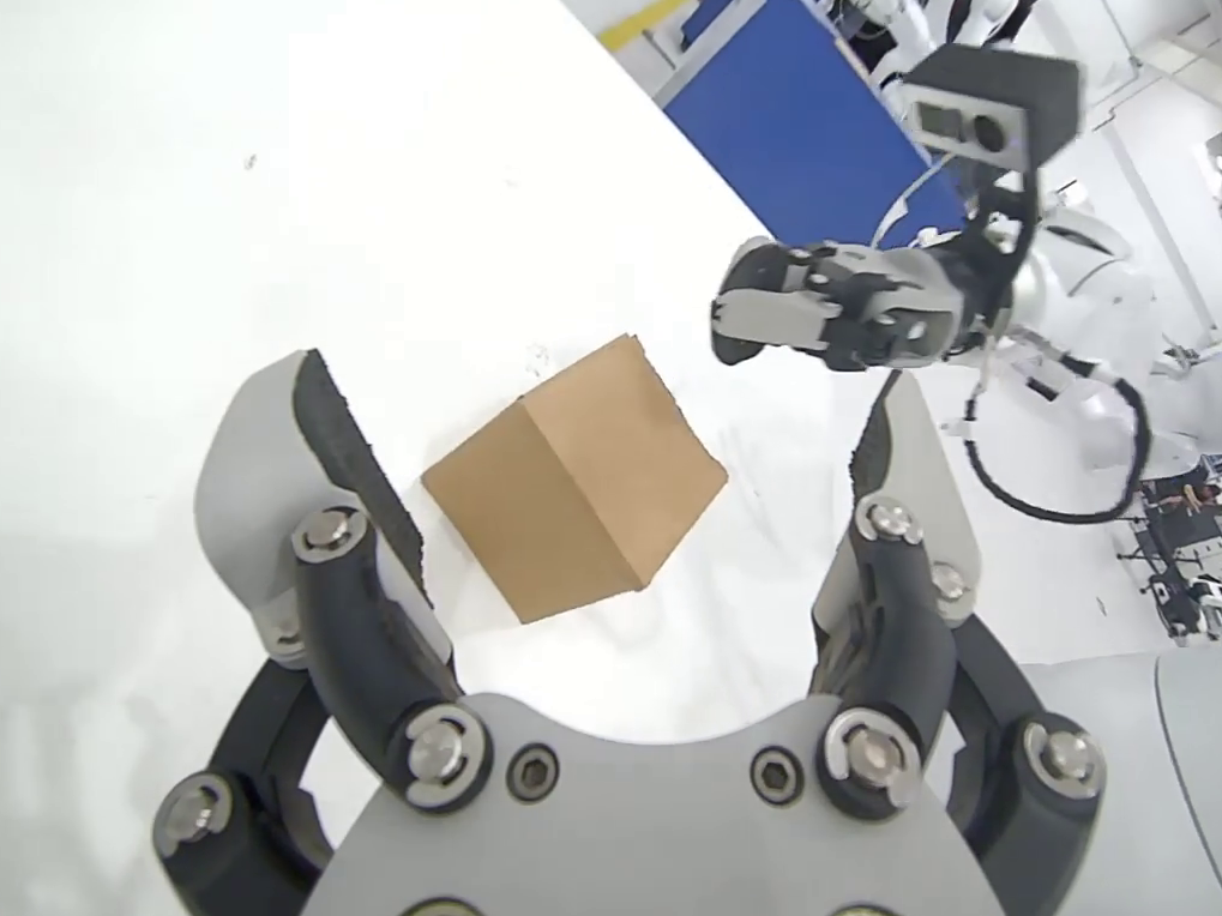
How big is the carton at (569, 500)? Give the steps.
Actual span ≈ 10.7 cm
Endpoints: (478, 562), (688, 422)
Apparent span = √((688 - 478)² + (562 - 422)²) = 252 px
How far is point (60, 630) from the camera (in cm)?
14.8
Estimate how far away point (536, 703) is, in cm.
23.5
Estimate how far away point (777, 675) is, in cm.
34.3
